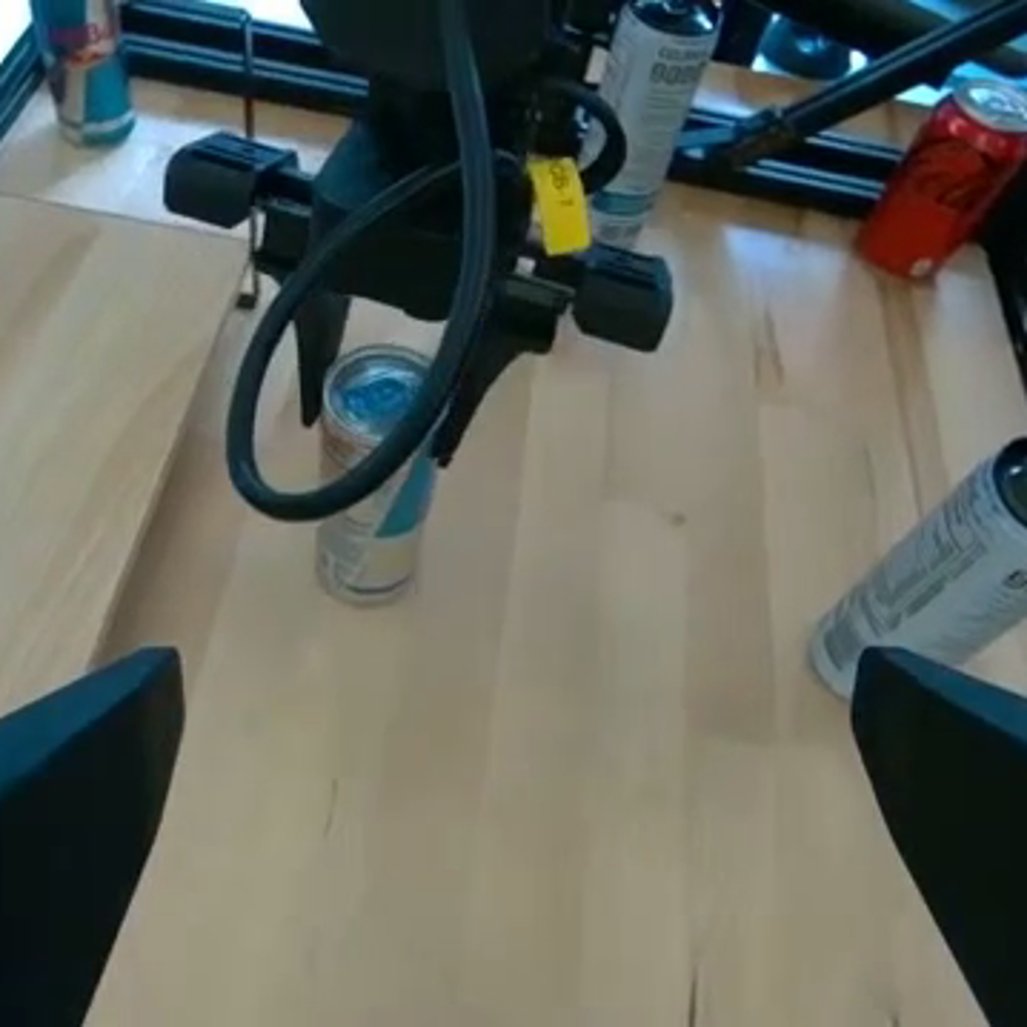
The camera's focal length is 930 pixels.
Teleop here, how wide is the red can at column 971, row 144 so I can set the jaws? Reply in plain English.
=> About 6.4 cm across.
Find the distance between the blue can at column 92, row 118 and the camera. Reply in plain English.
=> The camera is 62.3 cm from the blue can at column 92, row 118.
